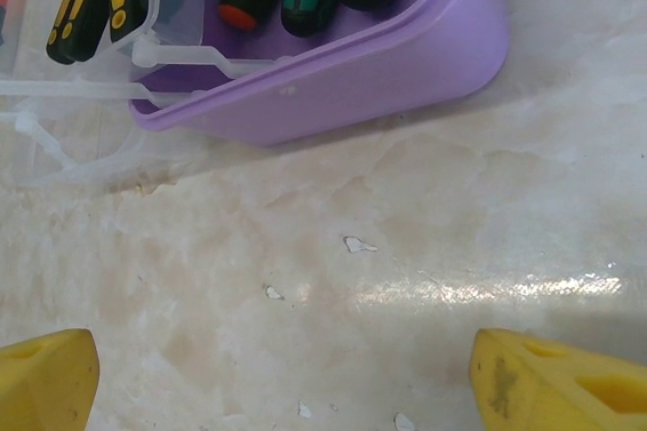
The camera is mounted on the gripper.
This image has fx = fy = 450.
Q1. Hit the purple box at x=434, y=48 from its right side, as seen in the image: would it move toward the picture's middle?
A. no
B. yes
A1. B

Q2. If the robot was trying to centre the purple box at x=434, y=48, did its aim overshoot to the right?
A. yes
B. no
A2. B

